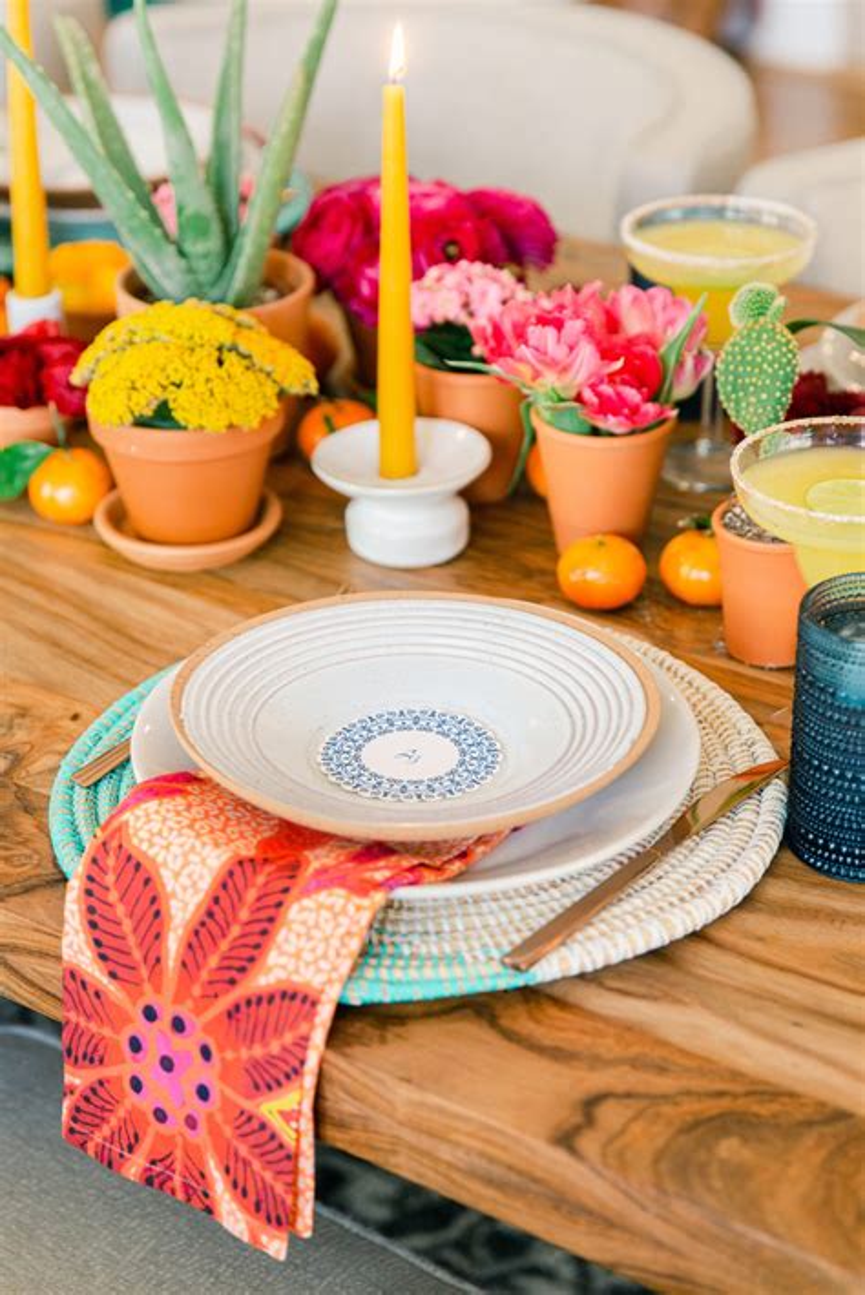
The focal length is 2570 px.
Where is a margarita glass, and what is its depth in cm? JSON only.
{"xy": [716, 274], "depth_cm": 164.1}
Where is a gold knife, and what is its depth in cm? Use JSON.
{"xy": [641, 863], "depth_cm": 120.8}
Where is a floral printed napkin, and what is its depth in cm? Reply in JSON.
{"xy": [216, 993], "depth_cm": 114.9}
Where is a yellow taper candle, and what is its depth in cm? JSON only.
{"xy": [396, 281], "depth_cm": 151.5}
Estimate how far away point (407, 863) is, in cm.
118.0
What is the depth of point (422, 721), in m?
1.31
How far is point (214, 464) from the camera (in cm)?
152.9
